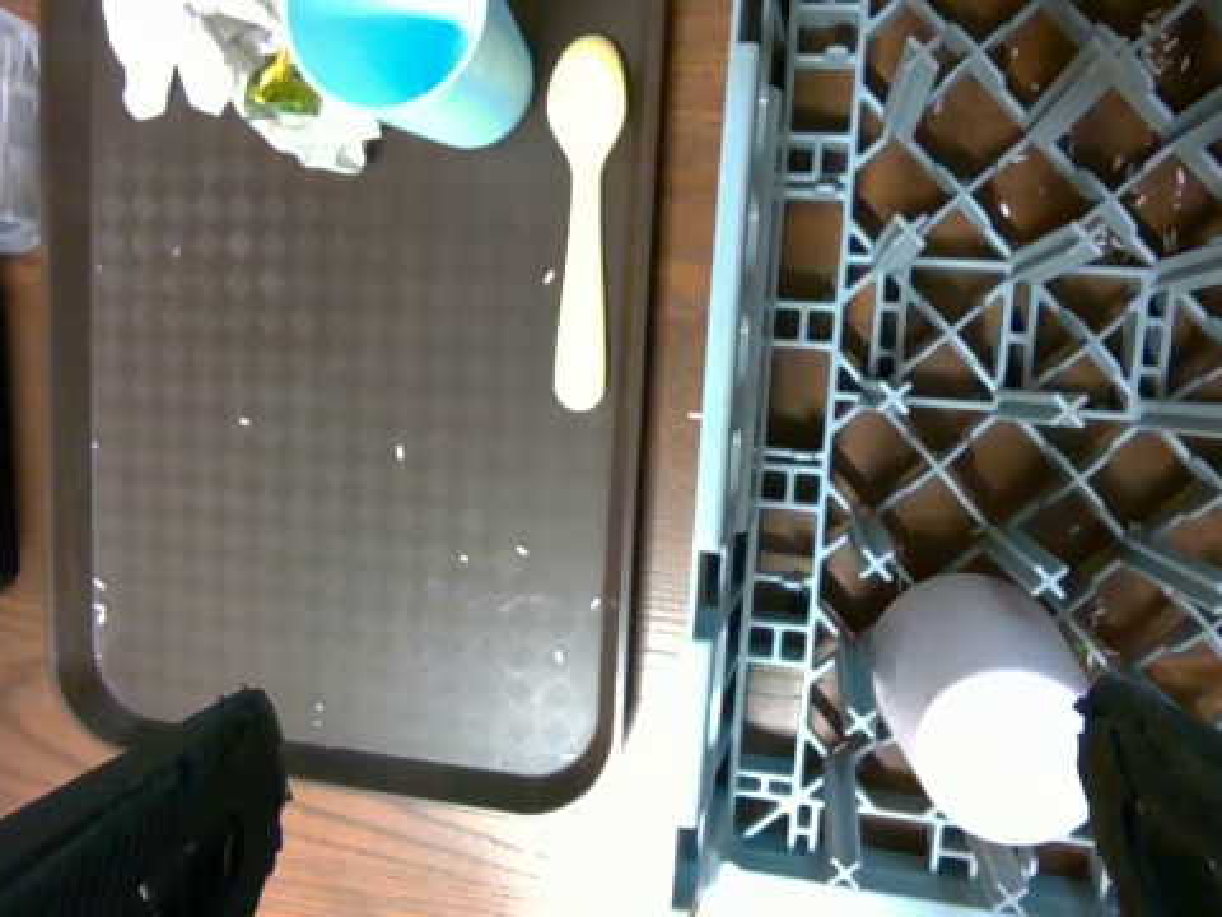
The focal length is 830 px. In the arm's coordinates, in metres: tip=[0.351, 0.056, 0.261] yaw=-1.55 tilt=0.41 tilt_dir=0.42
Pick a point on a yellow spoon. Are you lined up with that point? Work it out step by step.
Yellow spoon: at (589, 77)
Where the gripper would land: (768, 507)
Error right in the picture ≈ -0.077 m
Error up in the picture ≈ 0.182 m
Picture right, in the arm's axes = (cos(yaw), sin(yaw)) = (cos(-1.55), sin(-1.55)) = (0.021, -1.000)
Picture up, in the arm's axes = (-sin(yaw), cos(yaw)) = (1.000, 0.021)
Move = error right × picture right + error up × picture up = -0.077 × (0.021, -1.000) + 0.182 × (1.000, 0.021) = (0.180, 0.081) m
Goal = tip + move = (0.351, 0.056) + (0.180, 0.081) = (0.531, 0.137) m
Distance to move = √(0.180² + 0.081²) = 0.197 m
Lined up (within 0.02 m)? 0.197 ≥ 0.02, so no
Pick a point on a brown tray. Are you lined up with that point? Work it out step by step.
Brown tray: at (306, 314)
Where the gripper would land: (768, 507)
Error right in the picture ≈ -0.217 m
Error up in the picture ≈ 0.085 m
Picture right, in the arm's axes = (cos(yaw), sin(yaw)) = (cos(-1.55), sin(-1.55)) = (0.021, -1.000)
Picture up, in the arm's axes = (-sin(yaw), cos(yaw)) = (1.000, 0.021)
Move = error right × picture right + error up × picture up = -0.217 × (0.021, -1.000) + 0.085 × (1.000, 0.021) = (0.080, 0.219) m
Goal = tip + move = (0.351, 0.056) + (0.080, 0.219) = (0.431, 0.275) m
Distance to move = √(0.080² + 0.219²) = 0.233 m
Lined up (within 0.02 m)? 0.233 ≥ 0.02, so no
